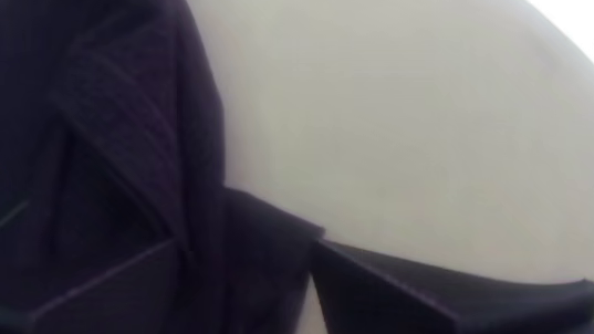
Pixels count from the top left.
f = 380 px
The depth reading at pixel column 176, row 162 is 128 mm.
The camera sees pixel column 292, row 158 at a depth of 160 mm.
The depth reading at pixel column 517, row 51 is 205 mm.
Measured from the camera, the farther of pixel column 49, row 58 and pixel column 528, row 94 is pixel column 528, row 94.
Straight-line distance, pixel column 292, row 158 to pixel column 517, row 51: 165 mm.
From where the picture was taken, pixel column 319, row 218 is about 154 mm away.
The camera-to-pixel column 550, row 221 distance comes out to 172 mm.
